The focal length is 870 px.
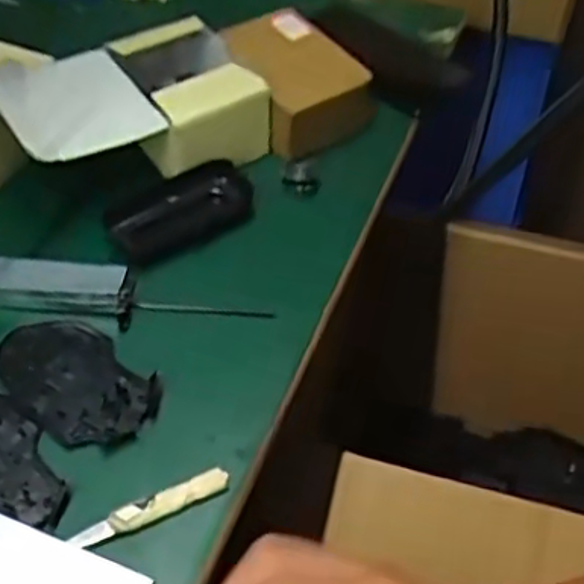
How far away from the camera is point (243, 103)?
0.663 m

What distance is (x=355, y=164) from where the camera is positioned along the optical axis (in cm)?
70.2

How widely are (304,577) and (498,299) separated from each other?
0.694 metres

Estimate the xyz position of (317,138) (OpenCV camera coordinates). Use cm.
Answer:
(2.0, -12.0, 67.9)

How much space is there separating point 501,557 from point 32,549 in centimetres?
41.8

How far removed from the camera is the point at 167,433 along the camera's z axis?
1.751ft

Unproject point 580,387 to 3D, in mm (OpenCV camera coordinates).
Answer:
(350, 116, 1098)

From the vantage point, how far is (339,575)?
0.408 m

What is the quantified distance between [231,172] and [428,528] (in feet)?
1.101

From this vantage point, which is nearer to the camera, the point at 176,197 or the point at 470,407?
the point at 176,197

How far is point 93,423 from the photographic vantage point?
0.528 meters

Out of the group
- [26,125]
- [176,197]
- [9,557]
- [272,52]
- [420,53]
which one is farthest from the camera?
[420,53]

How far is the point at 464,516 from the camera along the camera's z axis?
728mm

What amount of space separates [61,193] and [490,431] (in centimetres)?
71.4

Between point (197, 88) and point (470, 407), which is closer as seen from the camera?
point (197, 88)

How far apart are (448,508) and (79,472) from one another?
1.108 feet

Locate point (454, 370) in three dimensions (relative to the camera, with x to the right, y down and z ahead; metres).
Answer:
(0.203, 0.099, 1.118)

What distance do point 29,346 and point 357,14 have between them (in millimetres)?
471

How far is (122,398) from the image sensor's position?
0.539 m

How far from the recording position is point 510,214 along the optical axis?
1175mm

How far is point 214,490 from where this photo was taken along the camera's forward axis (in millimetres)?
503

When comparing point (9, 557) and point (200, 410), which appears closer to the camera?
point (9, 557)

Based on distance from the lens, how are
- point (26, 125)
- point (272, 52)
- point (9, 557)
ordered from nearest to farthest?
point (9, 557), point (26, 125), point (272, 52)
